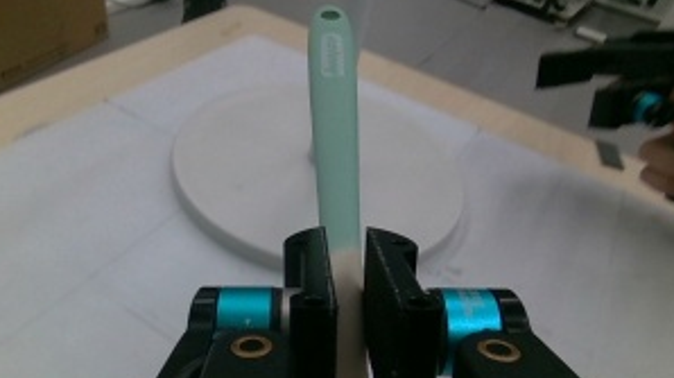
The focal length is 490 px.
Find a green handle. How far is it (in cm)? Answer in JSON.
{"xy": [333, 55], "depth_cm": 13.4}
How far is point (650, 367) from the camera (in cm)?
27.6
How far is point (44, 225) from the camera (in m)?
0.286
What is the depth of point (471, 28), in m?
2.342
